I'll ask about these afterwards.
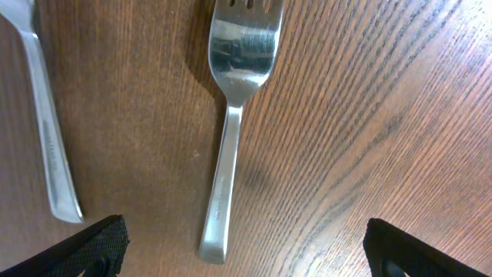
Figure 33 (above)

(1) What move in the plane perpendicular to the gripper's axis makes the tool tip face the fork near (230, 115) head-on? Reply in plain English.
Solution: Before approaching the fork near (230, 115), the arm must first move 0.7 cm to the left and 2.9 cm up.
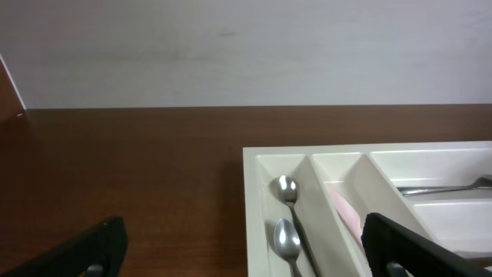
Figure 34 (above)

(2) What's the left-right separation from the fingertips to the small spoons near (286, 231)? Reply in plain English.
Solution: The lateral offset of the small spoons near (286, 231) from the gripper fingertips is 4.3 cm to the right.
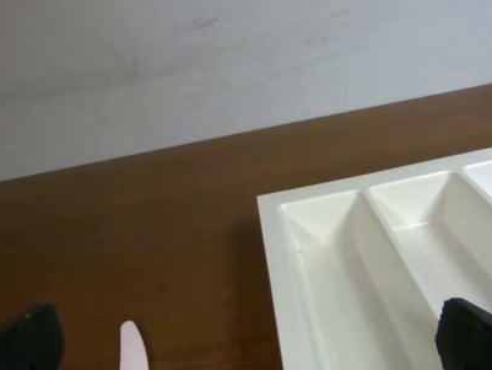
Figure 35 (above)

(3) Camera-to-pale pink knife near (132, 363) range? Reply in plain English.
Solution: In camera coordinates, the pale pink knife near (132, 363) has a depth of 29.2 cm.
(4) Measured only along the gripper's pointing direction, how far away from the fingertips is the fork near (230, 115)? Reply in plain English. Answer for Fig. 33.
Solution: The approach depth from the fingertips to the fork near (230, 115) is about 4.5 cm.
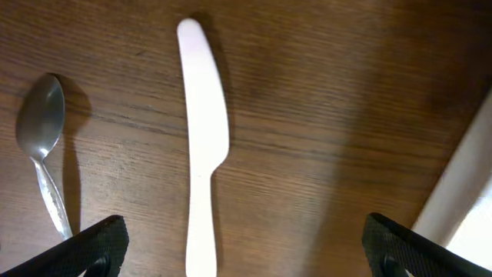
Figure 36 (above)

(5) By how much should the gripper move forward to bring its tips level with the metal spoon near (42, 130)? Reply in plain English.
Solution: The metal spoon near (42, 130) lies ahead of the gripper tips, along the gripper axis, by 4.7 cm.
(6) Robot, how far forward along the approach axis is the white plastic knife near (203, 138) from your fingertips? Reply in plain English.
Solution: The forward distance from the fingertips along the gripper's axis to the white plastic knife near (203, 138) is 5.4 cm.
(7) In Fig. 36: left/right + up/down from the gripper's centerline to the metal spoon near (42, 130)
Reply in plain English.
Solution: To line the gripper up with the metal spoon near (42, 130), it should move 10.6 cm to the left and 1.9 cm up.
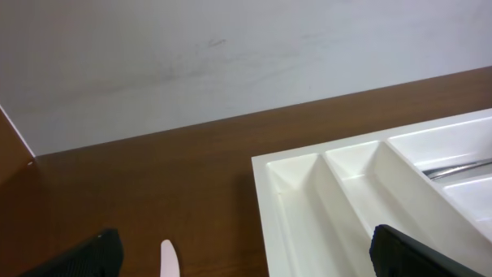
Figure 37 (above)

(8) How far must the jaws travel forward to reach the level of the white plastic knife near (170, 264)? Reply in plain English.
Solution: Looking down the gripper's axis, the fingertips are behind the white plastic knife near (170, 264) by 13.6 cm.
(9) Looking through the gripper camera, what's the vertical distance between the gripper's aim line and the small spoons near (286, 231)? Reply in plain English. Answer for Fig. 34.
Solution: In the gripper frame, the vertical correction needed to align with the small spoons near (286, 231) is 13.7 cm down.
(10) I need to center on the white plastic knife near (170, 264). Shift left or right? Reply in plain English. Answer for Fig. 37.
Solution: The side of the gripper that the white plastic knife near (170, 264) is on is the left.
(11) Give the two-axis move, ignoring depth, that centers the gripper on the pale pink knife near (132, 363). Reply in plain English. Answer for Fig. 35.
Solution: To aim the arm at the pale pink knife near (132, 363), jog it 8.8 cm to the left and 17.7 cm down.
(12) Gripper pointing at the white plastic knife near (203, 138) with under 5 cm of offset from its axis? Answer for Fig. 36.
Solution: Yes
